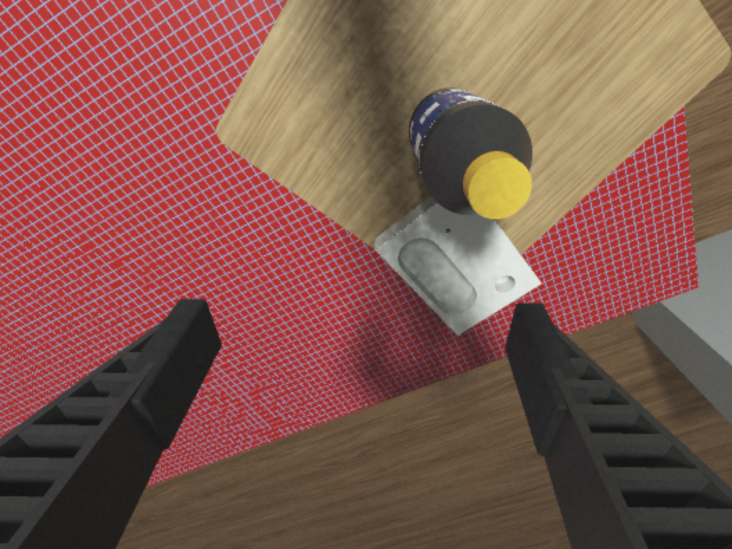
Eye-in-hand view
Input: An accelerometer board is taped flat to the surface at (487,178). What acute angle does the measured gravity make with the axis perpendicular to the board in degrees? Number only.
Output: 0
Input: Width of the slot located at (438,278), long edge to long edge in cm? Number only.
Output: 4.1
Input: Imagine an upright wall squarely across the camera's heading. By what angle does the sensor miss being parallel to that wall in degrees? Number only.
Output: 59
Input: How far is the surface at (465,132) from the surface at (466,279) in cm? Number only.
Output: 20.3
